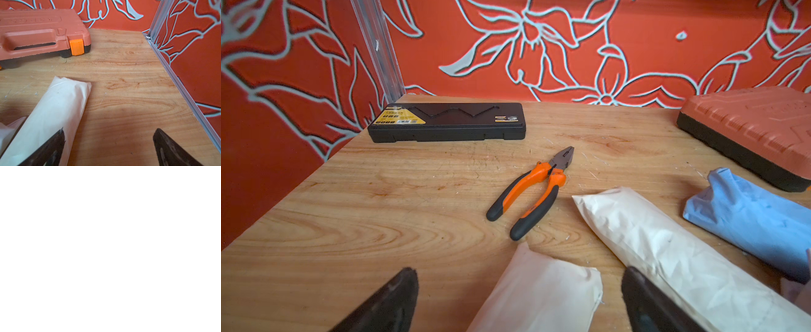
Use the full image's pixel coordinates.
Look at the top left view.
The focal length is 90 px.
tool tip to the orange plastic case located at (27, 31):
27.8 cm.
